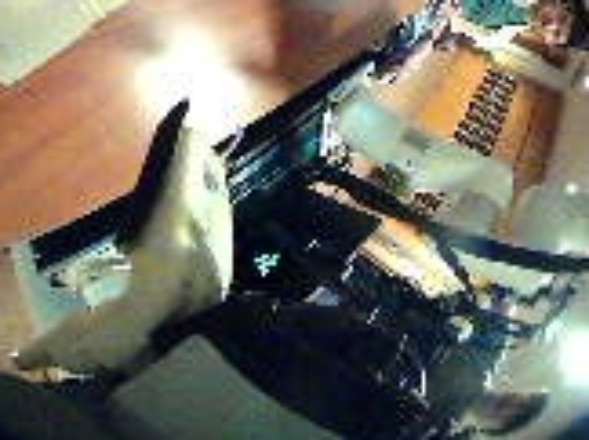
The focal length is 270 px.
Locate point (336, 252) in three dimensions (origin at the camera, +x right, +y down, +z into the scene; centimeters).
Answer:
(6.5, 5.5, 49.3)

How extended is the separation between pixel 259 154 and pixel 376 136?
190 mm

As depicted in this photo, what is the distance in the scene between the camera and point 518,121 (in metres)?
4.605

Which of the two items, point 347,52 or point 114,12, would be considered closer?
point 114,12

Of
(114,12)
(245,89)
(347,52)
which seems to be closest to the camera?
(114,12)

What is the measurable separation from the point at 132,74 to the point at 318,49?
0.165 metres

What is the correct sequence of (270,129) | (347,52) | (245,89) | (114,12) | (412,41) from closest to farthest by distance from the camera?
(114,12) → (245,89) → (347,52) → (270,129) → (412,41)

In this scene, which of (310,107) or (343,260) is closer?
(310,107)

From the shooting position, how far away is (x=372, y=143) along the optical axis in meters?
0.447

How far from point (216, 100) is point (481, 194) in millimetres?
395

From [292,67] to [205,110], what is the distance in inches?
3.37

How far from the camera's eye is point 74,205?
17.3cm

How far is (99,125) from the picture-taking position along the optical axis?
135 mm

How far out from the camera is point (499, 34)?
2.881ft

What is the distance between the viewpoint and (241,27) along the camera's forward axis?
0.140 meters

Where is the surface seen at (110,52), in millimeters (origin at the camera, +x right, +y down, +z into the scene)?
(-92, -67, 103)

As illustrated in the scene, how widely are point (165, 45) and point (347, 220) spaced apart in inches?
18.01

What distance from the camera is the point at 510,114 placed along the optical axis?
4635 millimetres

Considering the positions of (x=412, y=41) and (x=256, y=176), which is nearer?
(x=256, y=176)

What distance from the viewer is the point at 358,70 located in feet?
1.365

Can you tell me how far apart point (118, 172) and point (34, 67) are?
0.308 feet

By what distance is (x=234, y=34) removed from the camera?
0.142 metres

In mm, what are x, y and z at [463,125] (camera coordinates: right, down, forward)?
(3286, -1399, 4885)
